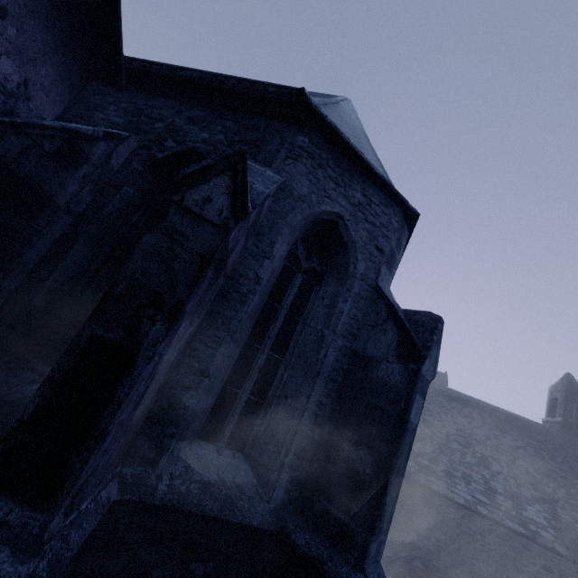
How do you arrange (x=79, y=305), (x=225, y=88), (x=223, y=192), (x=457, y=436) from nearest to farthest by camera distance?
(x=223, y=192) → (x=79, y=305) → (x=225, y=88) → (x=457, y=436)

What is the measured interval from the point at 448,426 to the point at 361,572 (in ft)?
58.2

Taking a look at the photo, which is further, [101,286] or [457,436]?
[457,436]

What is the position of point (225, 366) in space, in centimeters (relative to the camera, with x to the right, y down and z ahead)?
(-80, 97, 363)

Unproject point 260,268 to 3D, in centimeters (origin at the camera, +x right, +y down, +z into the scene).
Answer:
(-37, -26, 374)

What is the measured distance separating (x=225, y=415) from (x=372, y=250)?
330 cm

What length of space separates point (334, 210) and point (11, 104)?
4.11 meters

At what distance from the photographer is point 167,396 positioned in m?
3.08

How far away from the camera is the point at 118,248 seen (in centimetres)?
420

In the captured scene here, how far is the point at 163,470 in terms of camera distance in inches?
120

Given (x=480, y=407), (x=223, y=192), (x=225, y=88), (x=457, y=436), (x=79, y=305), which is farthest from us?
(x=480, y=407)

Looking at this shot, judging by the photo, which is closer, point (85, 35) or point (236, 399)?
point (236, 399)

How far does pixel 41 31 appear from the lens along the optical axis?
383cm

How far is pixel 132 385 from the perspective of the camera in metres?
1.88

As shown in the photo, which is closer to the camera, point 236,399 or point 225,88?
point 236,399

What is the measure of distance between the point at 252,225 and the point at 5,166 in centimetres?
290

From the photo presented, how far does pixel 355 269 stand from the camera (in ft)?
14.9

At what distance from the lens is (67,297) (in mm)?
3863

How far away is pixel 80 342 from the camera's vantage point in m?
1.87

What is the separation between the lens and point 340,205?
4492 mm

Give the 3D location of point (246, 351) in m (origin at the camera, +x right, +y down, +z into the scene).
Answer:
(-0.59, 0.87, 4.00)

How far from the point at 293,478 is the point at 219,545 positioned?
1.04m

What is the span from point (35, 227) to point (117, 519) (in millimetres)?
3569
